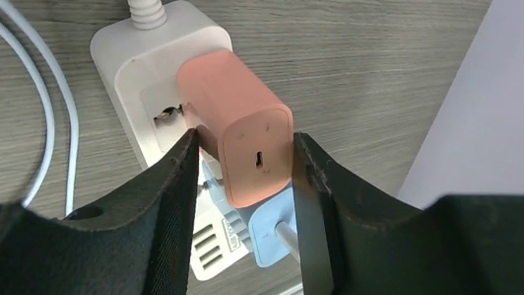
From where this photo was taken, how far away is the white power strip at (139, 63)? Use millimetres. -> 136 millimetres
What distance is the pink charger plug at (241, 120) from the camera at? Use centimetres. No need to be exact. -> 12 centimetres
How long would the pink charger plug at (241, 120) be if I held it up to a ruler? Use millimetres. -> 58 millimetres
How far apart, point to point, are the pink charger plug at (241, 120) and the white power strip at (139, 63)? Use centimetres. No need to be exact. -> 4 centimetres
